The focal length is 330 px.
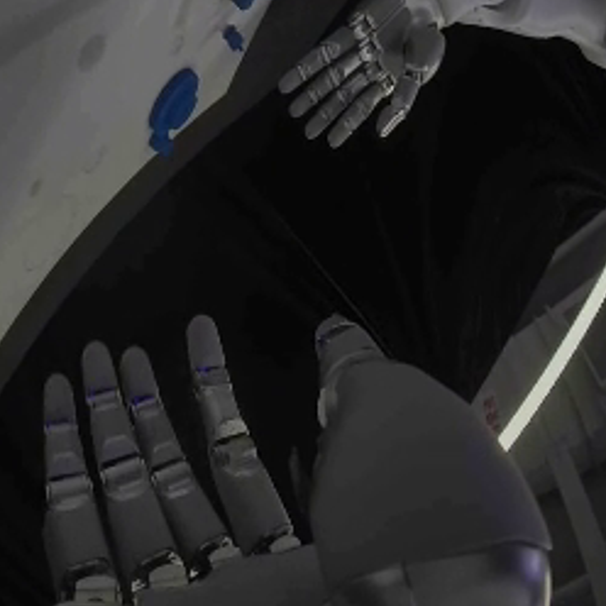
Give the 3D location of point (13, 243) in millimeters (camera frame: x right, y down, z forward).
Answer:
(-151, -30, 132)

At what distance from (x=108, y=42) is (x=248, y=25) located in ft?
0.55

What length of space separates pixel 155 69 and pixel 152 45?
0.065ft

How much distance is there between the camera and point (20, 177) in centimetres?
11.8

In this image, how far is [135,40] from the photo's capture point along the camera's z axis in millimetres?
145

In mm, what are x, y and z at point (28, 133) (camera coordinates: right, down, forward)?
(-119, -64, 109)

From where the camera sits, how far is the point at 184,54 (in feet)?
0.66

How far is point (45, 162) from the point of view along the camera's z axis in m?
0.13

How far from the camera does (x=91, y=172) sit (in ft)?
0.59

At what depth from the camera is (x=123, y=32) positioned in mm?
134

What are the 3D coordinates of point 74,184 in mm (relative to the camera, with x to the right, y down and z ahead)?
(-137, -61, 168)

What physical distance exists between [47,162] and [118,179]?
0.09m

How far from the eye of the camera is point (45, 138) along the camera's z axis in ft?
0.40

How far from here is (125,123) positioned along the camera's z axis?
0.614 feet

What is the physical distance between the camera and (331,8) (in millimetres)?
435
